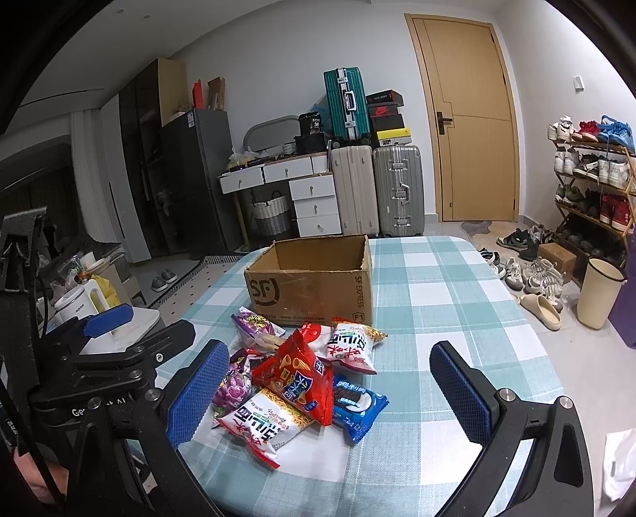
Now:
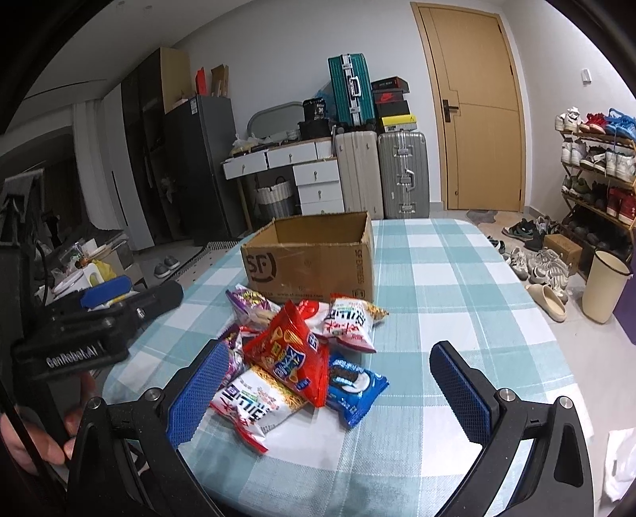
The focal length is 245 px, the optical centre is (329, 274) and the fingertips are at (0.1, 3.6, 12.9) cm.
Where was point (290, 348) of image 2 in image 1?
[298, 373]
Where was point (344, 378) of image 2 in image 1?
[348, 399]
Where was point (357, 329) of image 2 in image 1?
[359, 352]
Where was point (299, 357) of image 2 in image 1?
[307, 382]
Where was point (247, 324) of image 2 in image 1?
[253, 346]
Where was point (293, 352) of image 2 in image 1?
[302, 377]
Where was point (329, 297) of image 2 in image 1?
[331, 320]
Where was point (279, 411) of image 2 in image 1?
[289, 430]
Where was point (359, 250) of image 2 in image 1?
[359, 276]
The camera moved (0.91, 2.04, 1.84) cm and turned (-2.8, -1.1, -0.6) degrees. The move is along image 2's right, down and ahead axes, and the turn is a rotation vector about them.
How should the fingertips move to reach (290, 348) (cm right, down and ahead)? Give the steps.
Match in image 1: (298, 373)
Lens distortion: small
Corrected for the turn = (298, 373) rotated by (2.8, 1.1, 0.6) degrees = (302, 359)
Disparity in x = 302 - 290 = 12 px
Pixels from centre = 302 - 329 = -27 px
Depth = (focal length * move right - pixels from centre * move ahead) / disparity = (245 * 0.91 - (-27) * 1.84) / 12 = (222.95 - (-49.68)) / 12 = 272.63 / 12 = 22.7 cm
Right of the camera ~ -3.8 cm
Down from the camera ~ 7.1 cm
Offset = (right, down, depth) - fingertips = (-3.8, 7.1, 22.7) - (0.1, 3.6, 12.9) = (-3.9, 3.5, 9.8) cm
Would closing now pinch that exact spot? no
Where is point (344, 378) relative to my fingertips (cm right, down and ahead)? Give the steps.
Match in image 1: (348, 399)
Lens distortion: small
Corrected for the turn = (348, 399) rotated by (2.8, 1.1, 0.6) degrees = (351, 385)
Disparity in x = 351 - 344 = 7 px, too small to triangulate
Estimated depth ~ 24.7 cm
Right of the camera ~ 1.6 cm
Down from the camera ~ 11.2 cm
Offset = (right, down, depth) - fingertips = (1.6, 11.2, 24.7) - (0.1, 3.6, 12.9) = (1.5, 7.6, 11.8) cm
Would closing now pinch that exact spot? no
